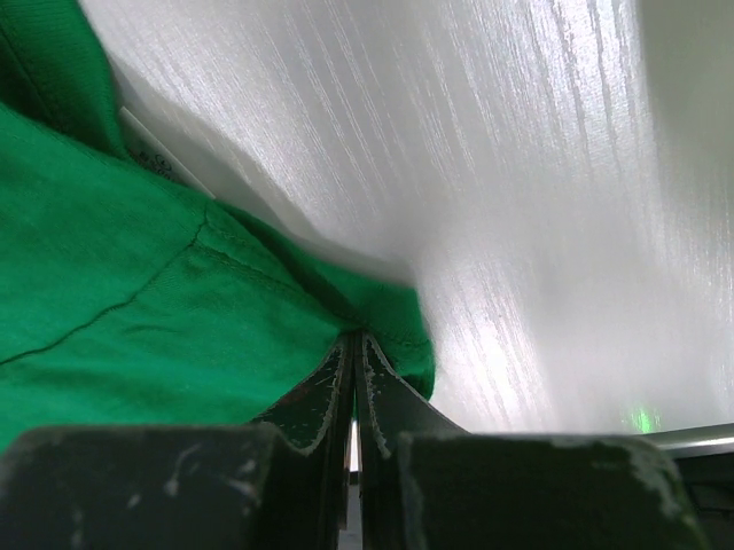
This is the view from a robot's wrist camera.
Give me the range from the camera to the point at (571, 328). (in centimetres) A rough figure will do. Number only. 14
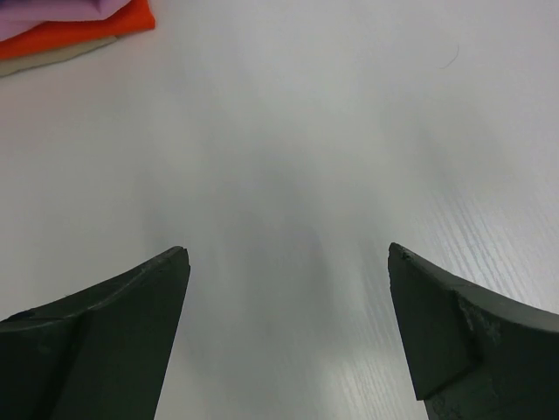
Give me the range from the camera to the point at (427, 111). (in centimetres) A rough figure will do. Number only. 22
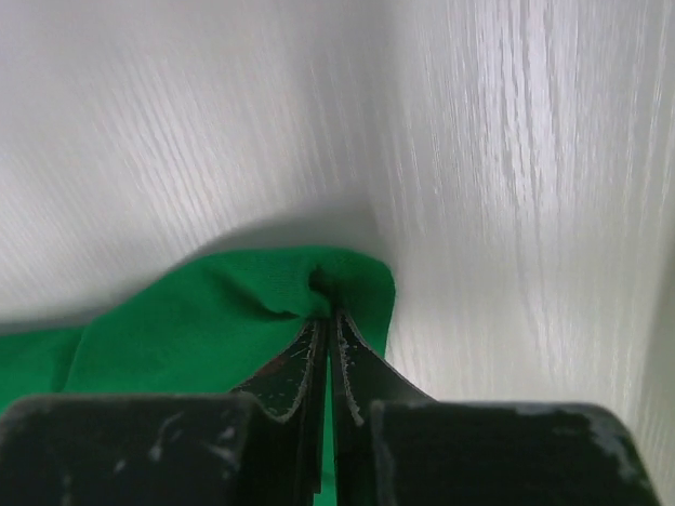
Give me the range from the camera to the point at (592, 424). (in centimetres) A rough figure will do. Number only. 3
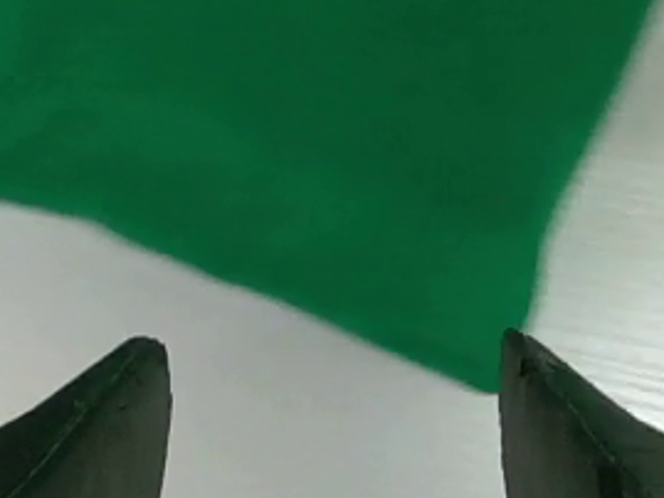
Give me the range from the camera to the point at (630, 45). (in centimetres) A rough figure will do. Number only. 20
